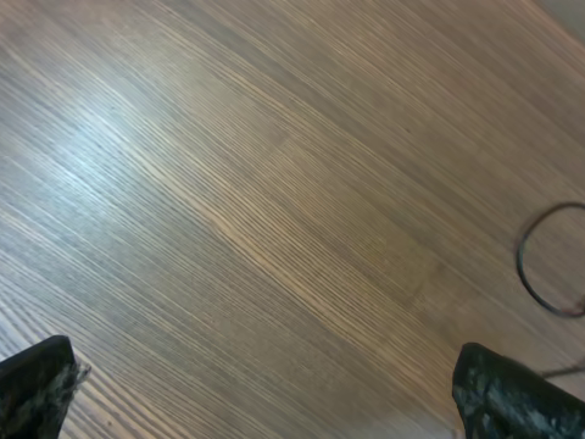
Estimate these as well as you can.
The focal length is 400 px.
camera to pixel (x=71, y=249) distance pls
1: 47.6 cm 2: 26.8 cm 3: 15.1 cm 4: 84.3 cm
Answer: 2
How far would I have to move to get from pixel (x=95, y=239) to pixel (x=141, y=154) in a straight line?
1: 4.1 cm 2: 7.1 cm
Answer: 2
Pixel (x=386, y=409) and pixel (x=490, y=138): which is further from the camera?
1: pixel (x=386, y=409) 2: pixel (x=490, y=138)
Answer: 2
